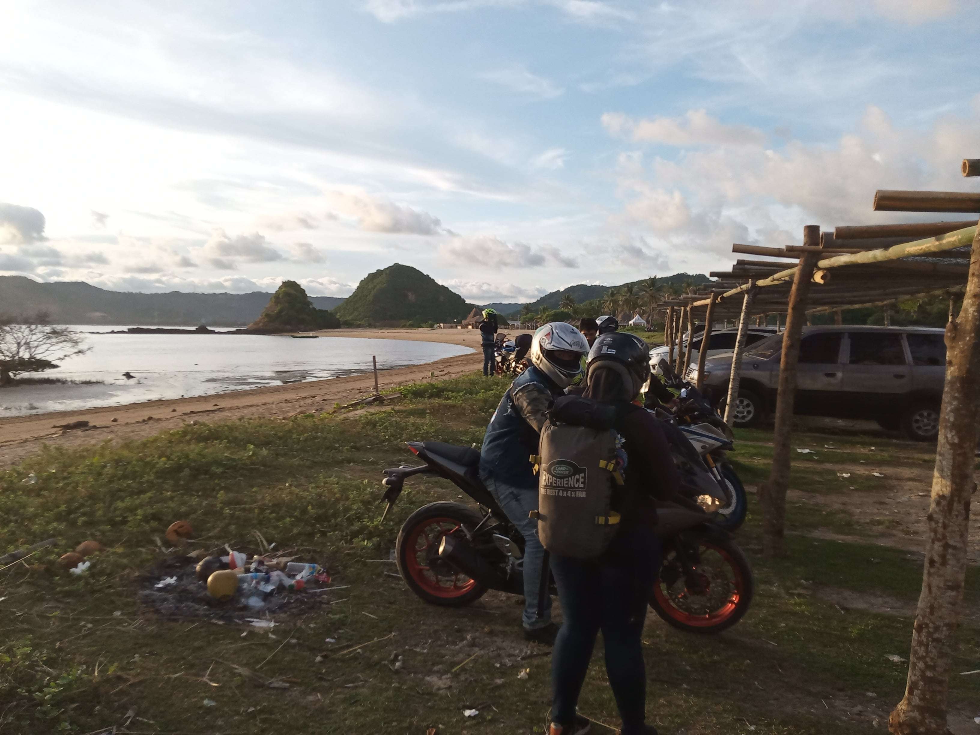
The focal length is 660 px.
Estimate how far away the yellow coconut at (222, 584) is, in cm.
407.8
